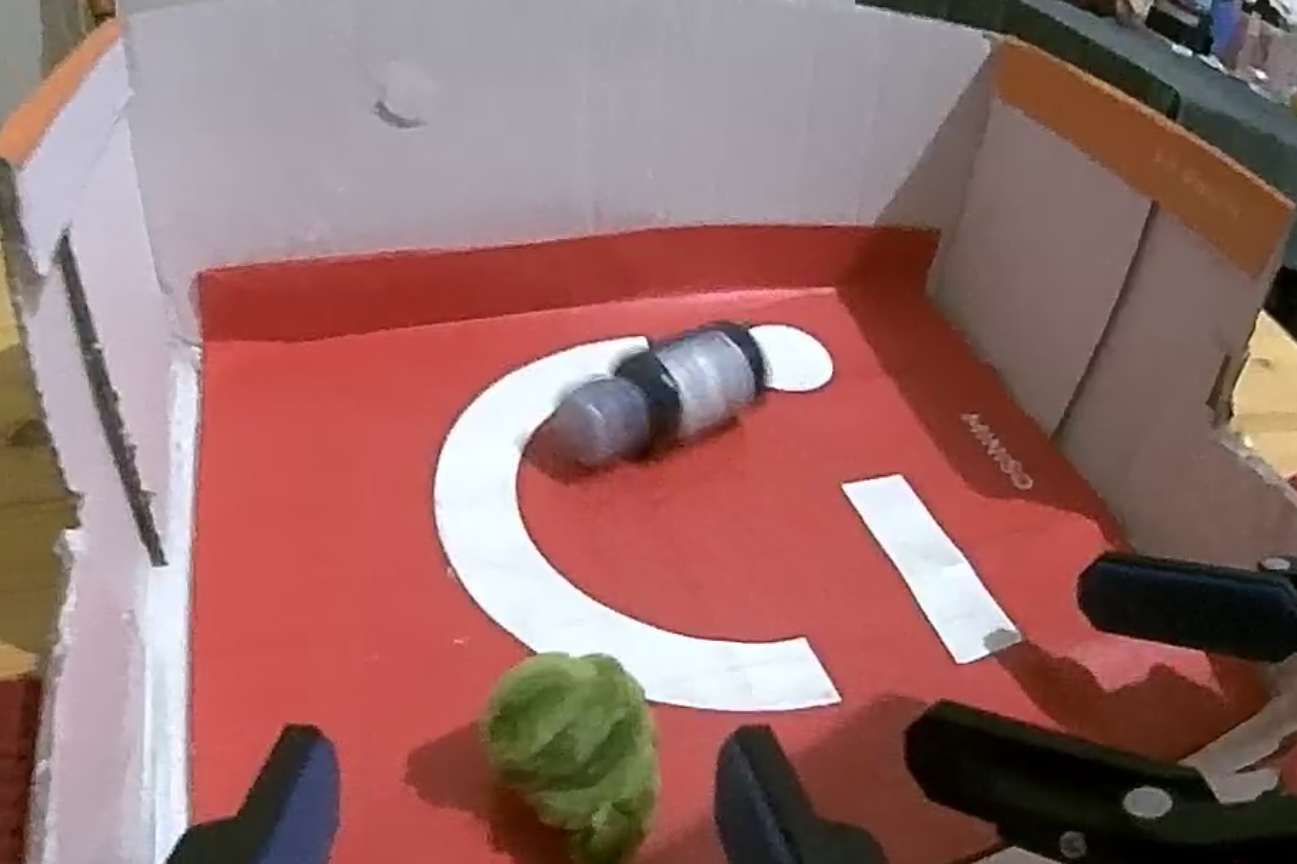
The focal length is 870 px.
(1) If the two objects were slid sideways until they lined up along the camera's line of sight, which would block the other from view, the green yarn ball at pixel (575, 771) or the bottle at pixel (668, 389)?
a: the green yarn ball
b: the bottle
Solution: a: the green yarn ball
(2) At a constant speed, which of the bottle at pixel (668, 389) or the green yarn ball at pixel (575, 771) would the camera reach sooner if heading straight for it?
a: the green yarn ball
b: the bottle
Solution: a: the green yarn ball
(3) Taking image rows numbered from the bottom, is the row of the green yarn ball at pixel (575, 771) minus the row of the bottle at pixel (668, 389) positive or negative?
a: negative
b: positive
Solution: a: negative
